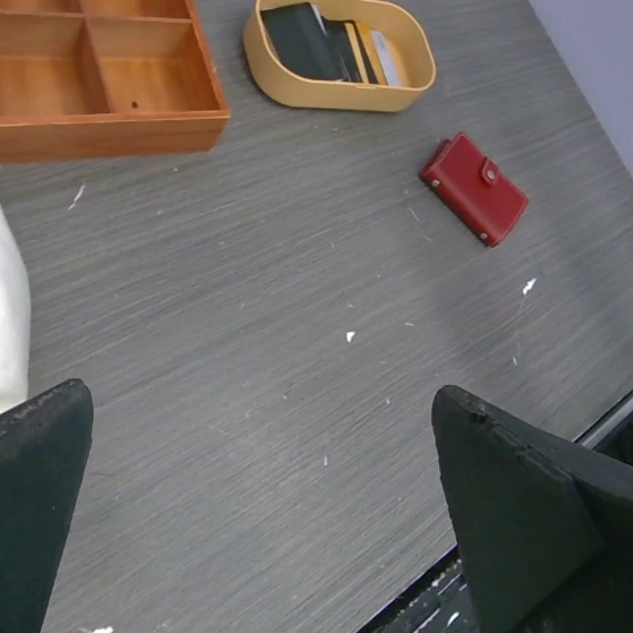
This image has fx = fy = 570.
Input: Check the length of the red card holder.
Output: 108 millimeters.
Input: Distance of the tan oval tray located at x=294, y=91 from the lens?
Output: 497 millimeters.
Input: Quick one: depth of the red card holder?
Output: 562 millimeters.
